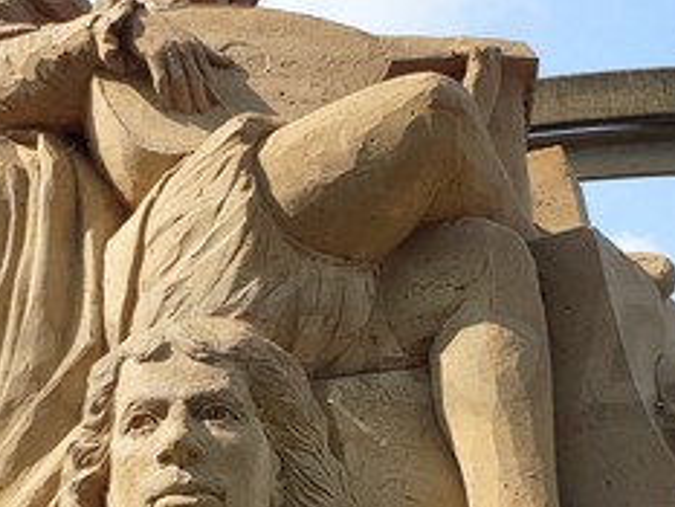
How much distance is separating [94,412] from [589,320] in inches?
62.8

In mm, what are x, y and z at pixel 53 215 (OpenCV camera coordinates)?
(-889, -121, 5189)

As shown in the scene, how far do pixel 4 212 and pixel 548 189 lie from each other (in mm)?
2259

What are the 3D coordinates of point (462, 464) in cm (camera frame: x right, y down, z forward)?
(34, 57, 455)

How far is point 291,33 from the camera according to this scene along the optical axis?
564 centimetres

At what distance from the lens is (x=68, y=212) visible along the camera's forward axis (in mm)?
5245

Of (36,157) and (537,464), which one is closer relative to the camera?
(537,464)

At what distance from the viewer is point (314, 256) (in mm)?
4809

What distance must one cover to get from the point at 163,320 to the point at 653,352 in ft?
5.41

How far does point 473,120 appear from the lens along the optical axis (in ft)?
16.2

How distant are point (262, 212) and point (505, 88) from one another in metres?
1.26

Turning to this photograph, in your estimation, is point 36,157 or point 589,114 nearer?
point 36,157

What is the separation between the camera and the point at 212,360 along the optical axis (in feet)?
13.6

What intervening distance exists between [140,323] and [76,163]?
2.77ft

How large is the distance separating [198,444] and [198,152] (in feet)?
4.09

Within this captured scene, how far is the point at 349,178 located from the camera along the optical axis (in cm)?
478

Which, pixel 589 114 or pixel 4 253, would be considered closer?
pixel 4 253

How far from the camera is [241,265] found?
4682 mm

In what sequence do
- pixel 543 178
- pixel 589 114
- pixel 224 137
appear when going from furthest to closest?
pixel 589 114
pixel 543 178
pixel 224 137

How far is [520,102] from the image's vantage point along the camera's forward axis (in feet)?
18.7

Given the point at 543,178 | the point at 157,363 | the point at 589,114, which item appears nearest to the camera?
the point at 157,363

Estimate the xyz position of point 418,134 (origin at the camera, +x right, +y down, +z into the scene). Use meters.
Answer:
(0.23, -0.33, 4.80)

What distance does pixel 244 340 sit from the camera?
4.25 meters
